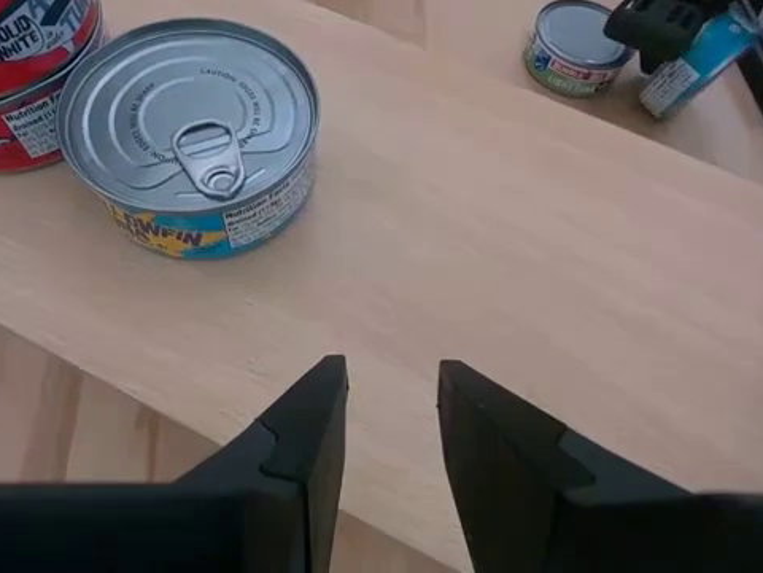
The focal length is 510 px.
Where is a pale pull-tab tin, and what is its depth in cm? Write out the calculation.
Pixel: (213, 167)
Endpoints: (184, 168), (239, 152)
Apparent size = √((239 − 184)² + (168 − 152)²) = 57 px
True size ≈ 1.8 cm
Depth = focal length × true size / apparent size = 510 × 1.8 / 57 = 16.1 cm
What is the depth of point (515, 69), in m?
0.450
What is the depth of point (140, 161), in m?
0.162
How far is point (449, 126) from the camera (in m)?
0.216
